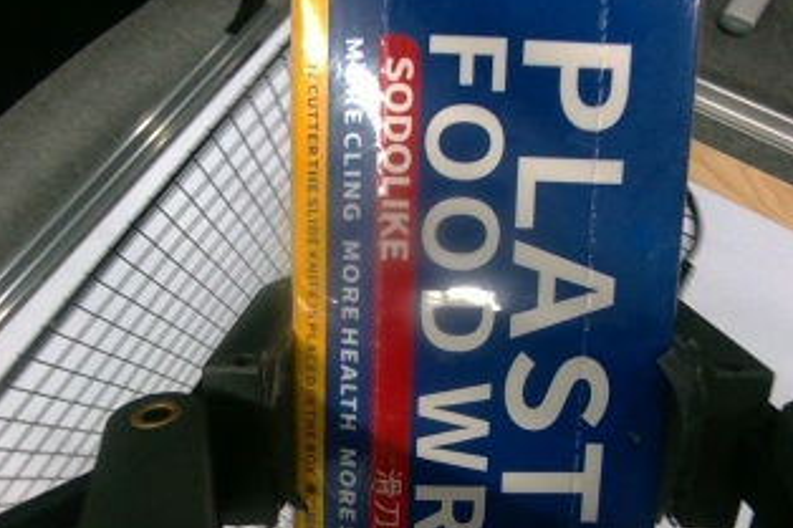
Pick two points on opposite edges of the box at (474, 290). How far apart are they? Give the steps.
Physical size ≈ 5.0 cm
Edge pixels: (294, 290), (675, 290)
Size in the image = 675 - 294 = 381 px
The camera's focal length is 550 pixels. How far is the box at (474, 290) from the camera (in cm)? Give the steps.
Depth = focal length × physical size / size in the image = 550 × 5.0 / 381 = 7.2 cm
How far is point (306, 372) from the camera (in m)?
0.07
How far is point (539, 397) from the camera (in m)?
0.07
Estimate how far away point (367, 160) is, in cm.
6.8
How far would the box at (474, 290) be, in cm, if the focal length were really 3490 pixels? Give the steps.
Depth = focal length × physical size / size in the image = 3490 × 5.0 / 381 = 45.8 cm
